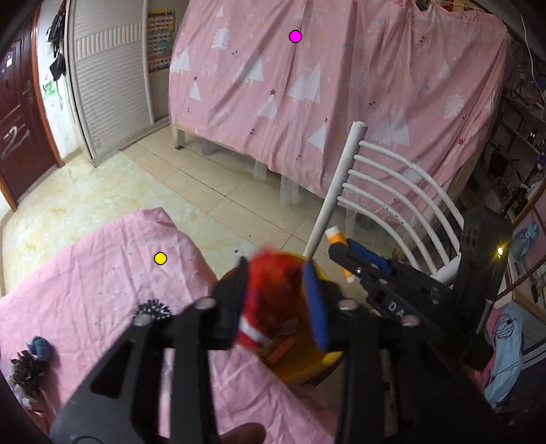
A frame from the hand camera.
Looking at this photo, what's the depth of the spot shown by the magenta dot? 80.4 cm
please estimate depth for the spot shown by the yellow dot 22.9 cm
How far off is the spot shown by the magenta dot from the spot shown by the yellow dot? 118.0 cm
